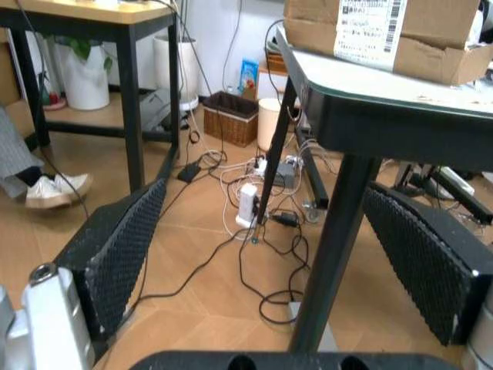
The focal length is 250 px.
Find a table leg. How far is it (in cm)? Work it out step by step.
Location: (331, 240)
Endpoints: (317, 250), (348, 259)
Span in pixels = √((348 - 317)² + (259 - 250)²) = 32 px
Actual span ≈ 4.6 cm
Distance = focal length × actual span / span in pixels = 250 × 4.6 / 32 = 35.9 cm
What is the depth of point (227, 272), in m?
1.092
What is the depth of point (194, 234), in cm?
123.4
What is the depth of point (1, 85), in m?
1.991
